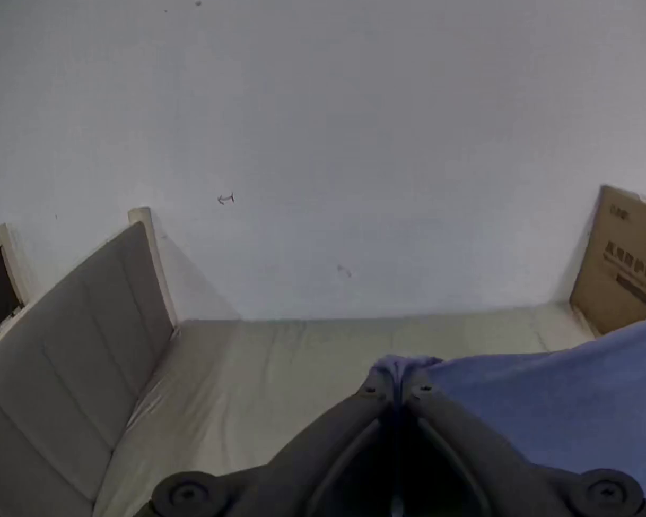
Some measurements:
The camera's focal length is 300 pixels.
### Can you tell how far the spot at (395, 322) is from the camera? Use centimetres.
91.9

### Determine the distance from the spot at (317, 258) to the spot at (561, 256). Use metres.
0.863

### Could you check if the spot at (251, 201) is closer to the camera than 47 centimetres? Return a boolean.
false

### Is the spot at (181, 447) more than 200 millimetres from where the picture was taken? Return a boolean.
true

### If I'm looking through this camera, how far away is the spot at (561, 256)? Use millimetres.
846

